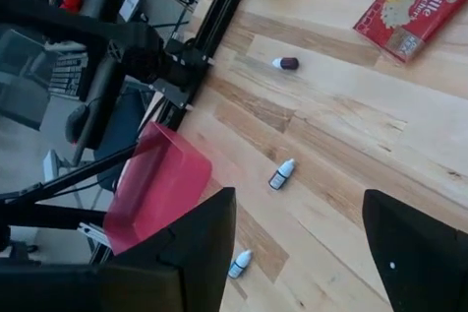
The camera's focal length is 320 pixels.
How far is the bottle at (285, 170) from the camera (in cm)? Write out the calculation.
Real size ≈ 4.8 cm
Endpoints: (273, 187), (293, 159)
Size in the image = sqrt((293 - 273)^2 + (187 - 159)^2) = 34 px
Distance from the camera = focal length * real size / size in the image = 320 * 4.8 / 34 = 45.2 cm
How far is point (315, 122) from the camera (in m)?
0.452
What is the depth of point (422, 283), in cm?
7.3
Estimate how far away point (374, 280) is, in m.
0.342
